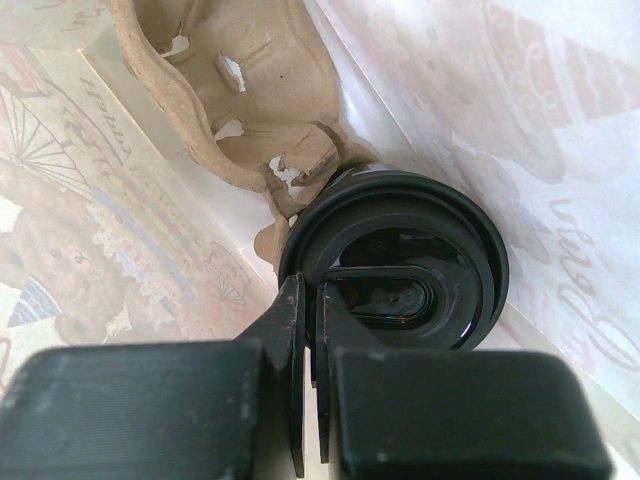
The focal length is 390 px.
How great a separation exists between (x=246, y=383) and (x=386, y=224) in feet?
0.369

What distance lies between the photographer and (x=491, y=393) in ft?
0.105

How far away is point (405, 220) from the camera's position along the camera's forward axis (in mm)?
141

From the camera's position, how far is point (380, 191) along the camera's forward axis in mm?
150

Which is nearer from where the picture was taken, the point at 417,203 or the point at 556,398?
the point at 556,398

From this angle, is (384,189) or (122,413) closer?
(122,413)

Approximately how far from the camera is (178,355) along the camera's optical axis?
0.034 m

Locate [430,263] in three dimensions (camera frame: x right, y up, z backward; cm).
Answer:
(4.1, -0.9, -14.9)

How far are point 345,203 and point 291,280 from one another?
37mm

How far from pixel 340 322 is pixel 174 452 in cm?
6.9

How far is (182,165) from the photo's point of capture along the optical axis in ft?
0.776

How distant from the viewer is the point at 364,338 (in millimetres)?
88

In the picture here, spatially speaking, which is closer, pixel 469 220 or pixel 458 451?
pixel 458 451

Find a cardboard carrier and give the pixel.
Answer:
[225, 81]

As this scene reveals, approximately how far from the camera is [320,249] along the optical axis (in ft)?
0.466

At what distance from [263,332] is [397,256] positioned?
7.5 centimetres

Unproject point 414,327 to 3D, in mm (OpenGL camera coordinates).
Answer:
(37, -35, -155)

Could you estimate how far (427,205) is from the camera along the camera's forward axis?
0.149m
